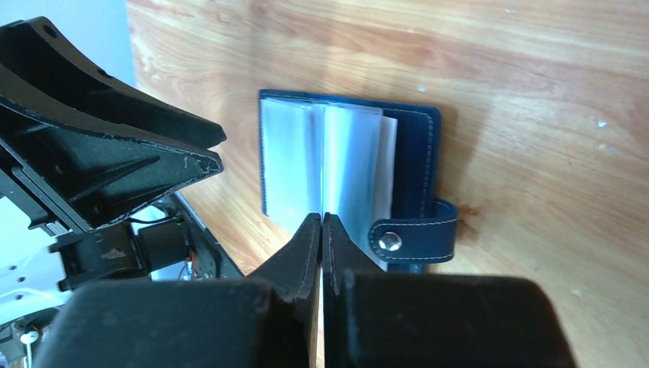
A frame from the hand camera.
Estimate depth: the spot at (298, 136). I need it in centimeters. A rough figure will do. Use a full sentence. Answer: From the viewpoint of this photo, the spot at (298, 136) is 21 centimeters away.
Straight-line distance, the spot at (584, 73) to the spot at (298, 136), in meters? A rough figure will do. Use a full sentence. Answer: The real-world distance between the spot at (584, 73) and the spot at (298, 136) is approximately 0.15 meters.
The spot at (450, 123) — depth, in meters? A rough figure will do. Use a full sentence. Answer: In this image, the depth of the spot at (450, 123) is roughly 0.14 meters.
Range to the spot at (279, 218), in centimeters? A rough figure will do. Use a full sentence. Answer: Seen from the camera, the spot at (279, 218) lies at a depth of 26 centimeters.
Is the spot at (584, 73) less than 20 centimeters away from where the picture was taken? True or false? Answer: true
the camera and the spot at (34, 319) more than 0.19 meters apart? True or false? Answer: true
